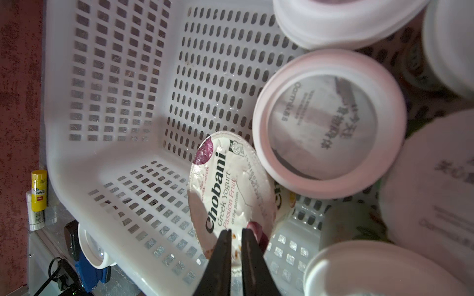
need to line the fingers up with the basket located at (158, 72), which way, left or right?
Left
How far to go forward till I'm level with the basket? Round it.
Approx. 16 centimetres
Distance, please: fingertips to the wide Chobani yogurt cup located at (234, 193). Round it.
Approx. 3 centimetres
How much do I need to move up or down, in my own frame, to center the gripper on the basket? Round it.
7 centimetres up
